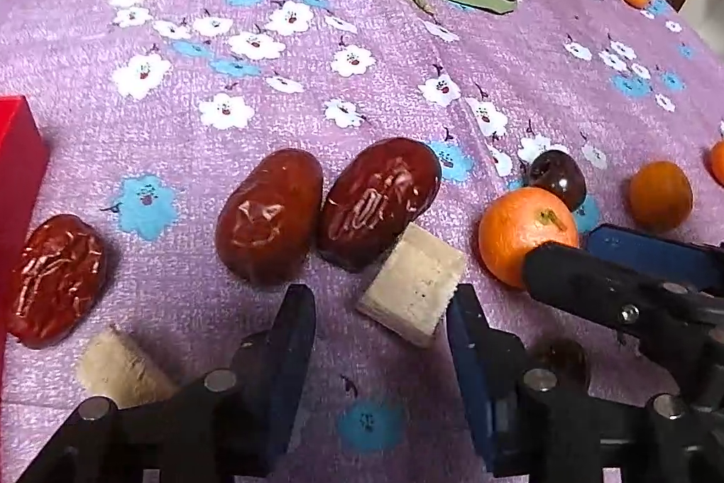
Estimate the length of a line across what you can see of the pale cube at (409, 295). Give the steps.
Actual span ≈ 3.1 cm
Edges: (389, 329), (442, 241)
Span in pixels = √((442 − 389)² + (329 − 241)²) = 103 px
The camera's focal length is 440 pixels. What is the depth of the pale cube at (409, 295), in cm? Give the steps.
Depth = focal length × actual span ÷ span in pixels = 440 × 3.1 ÷ 103 = 13.2 cm
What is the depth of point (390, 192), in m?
0.136
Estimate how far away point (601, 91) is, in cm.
25.8
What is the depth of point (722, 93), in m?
0.326
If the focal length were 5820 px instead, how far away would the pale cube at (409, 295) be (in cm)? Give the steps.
Depth = focal length × actual span ÷ span in pixels = 5820 × 3.1 ÷ 103 = 175.2 cm
